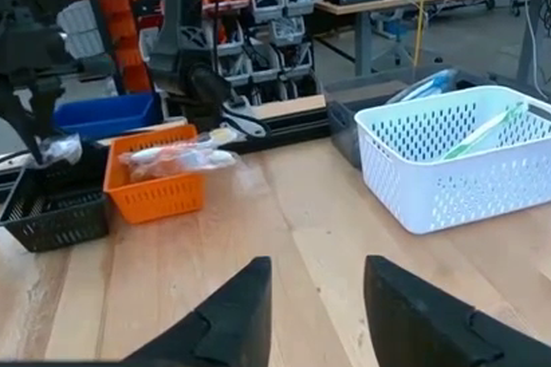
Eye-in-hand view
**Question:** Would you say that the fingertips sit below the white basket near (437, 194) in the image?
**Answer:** yes

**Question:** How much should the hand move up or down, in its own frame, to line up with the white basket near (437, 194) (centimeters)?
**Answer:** down: 8.1 cm

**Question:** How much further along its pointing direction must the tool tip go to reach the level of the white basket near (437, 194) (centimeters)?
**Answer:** 27.8 cm

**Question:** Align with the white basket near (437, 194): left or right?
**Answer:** right

